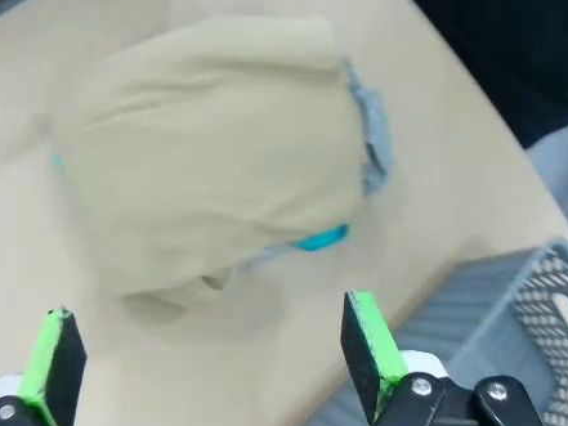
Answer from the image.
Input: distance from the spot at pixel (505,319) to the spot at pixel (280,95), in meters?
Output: Roughly 0.311 meters in a straight line.
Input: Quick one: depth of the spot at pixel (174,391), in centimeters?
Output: It's 35.1 centimeters away.
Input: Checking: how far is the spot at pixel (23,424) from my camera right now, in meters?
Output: Somewhere near 0.080 meters.
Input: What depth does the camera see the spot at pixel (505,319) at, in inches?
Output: Roughly 16.7 inches.
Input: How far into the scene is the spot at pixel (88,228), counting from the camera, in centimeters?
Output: The camera is 31.7 centimeters from the spot at pixel (88,228).
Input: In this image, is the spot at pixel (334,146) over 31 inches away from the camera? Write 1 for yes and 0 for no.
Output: 0
